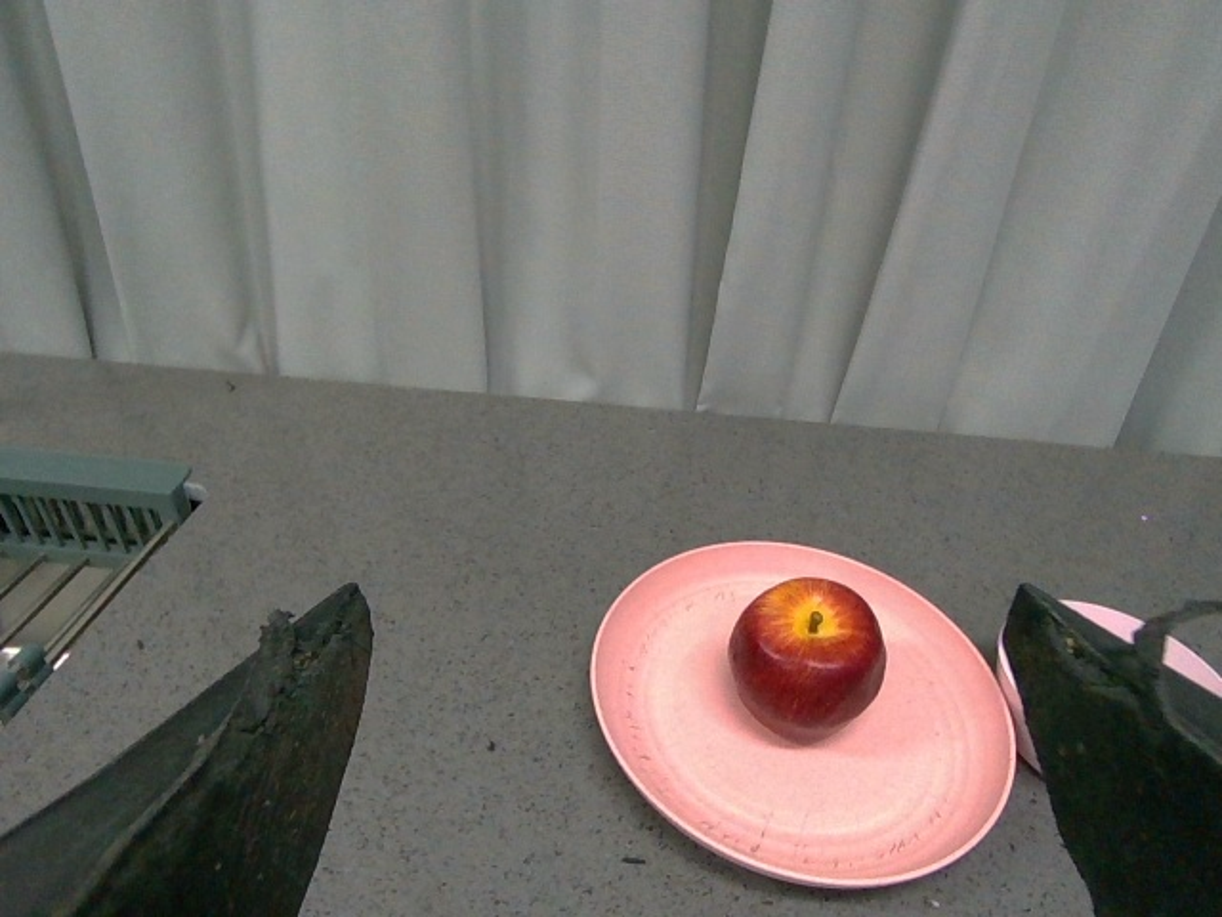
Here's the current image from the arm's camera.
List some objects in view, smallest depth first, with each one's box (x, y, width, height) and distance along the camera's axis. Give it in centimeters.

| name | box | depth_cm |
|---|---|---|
| red apple | [727, 577, 159, 166] | 37.6 |
| pink plate | [590, 543, 426, 345] | 39.1 |
| green dish rack | [0, 447, 197, 277] | 61.4 |

